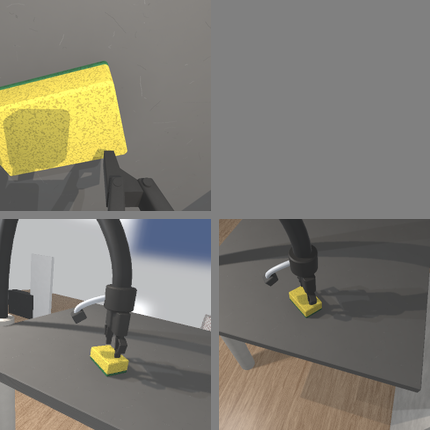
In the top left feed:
[request] Based on this photo, what's the distance between pixel (100, 103) and pixel (115, 68)? (Unit: cm) Digits only.
[reply] 3.9
[request] How far into the scene is the sponge seen at (50, 120), counting from the camera? (Unit: cm) Digits only.
[reply] 10.0
[request] At what distance from the camera does pixel (49, 97) appear? (Unit: cm) Digits only.
[reply] 9.2
[request] How far does pixel (115, 68) lie from the point of view of this shot? (Unit: cm) Digits only.
[reply] 12.3
